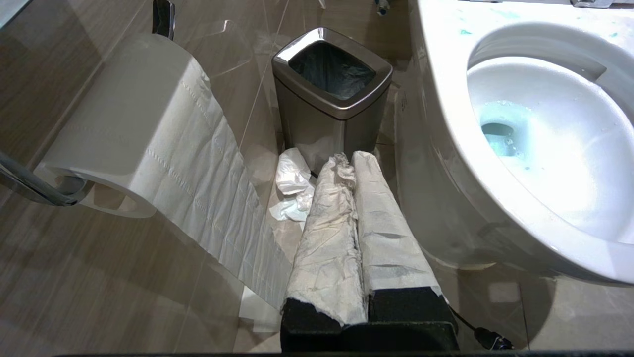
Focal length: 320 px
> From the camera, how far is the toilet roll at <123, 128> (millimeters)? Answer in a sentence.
The toilet roll at <123, 128> is at a depth of 176 millimeters.
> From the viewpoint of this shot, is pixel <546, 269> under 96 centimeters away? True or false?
true
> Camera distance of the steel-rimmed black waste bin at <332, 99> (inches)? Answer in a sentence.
The camera is separated from the steel-rimmed black waste bin at <332, 99> by 24.2 inches.
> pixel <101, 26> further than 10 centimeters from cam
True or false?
true
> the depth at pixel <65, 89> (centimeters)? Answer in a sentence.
Along the camera's viewing axis, pixel <65, 89> is 22.3 centimeters out.
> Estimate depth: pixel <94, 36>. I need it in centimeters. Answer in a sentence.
Along the camera's viewing axis, pixel <94, 36> is 24.3 centimeters out.
